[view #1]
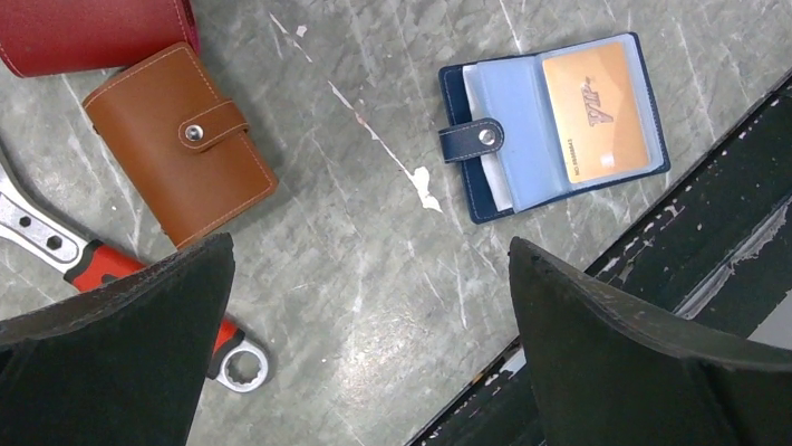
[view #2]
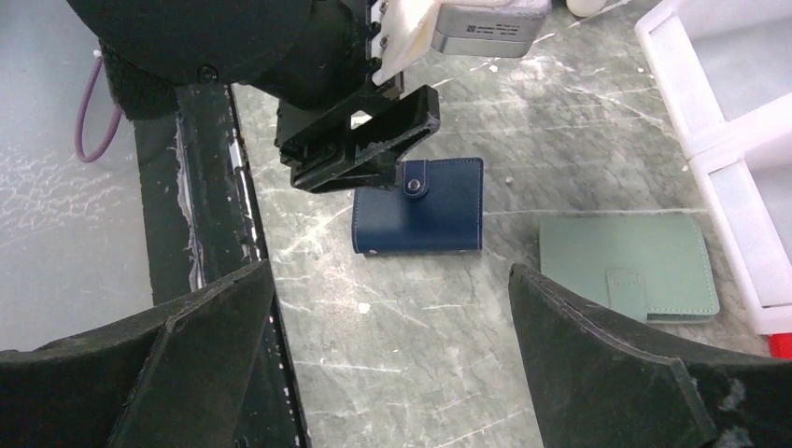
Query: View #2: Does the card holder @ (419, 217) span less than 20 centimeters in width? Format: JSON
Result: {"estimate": true}
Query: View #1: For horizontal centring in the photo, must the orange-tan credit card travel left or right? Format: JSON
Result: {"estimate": "left"}
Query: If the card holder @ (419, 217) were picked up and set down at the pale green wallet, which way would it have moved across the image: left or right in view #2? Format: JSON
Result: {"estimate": "right"}
